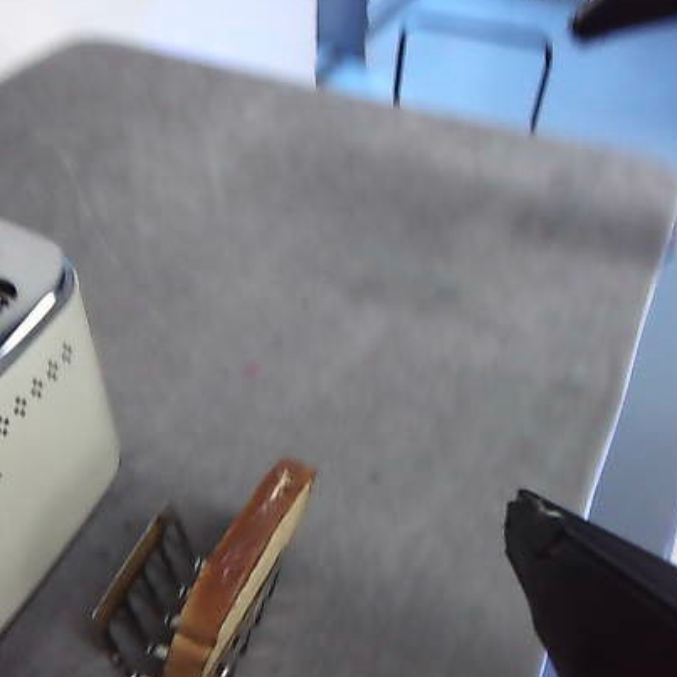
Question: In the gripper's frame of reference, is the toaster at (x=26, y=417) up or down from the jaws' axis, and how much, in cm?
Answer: The up/down move of the end effector in its own frame that lines it up with the toaster at (x=26, y=417) is 8.5 cm down.

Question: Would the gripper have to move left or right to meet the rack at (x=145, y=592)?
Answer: Relative to the end effector, the rack at (x=145, y=592) falls on the left.

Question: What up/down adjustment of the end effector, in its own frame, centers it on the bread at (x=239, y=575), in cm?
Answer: The up/down offset of the bread at (x=239, y=575) from the tool axis, in the gripper frame, is 11.5 cm down.

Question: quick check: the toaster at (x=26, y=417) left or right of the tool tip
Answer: In this image, the toaster at (x=26, y=417) sits on the gripper's left.

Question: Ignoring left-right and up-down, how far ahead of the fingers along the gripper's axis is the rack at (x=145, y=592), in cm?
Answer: The fingertips would come level with the rack at (x=145, y=592) after a forward move of 26.6 cm.

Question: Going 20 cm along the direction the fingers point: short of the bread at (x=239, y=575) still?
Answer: No.

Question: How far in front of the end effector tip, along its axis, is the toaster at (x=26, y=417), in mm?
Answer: The remaining forward travel before the fingers are even with the toaster at (x=26, y=417) is 231 mm.

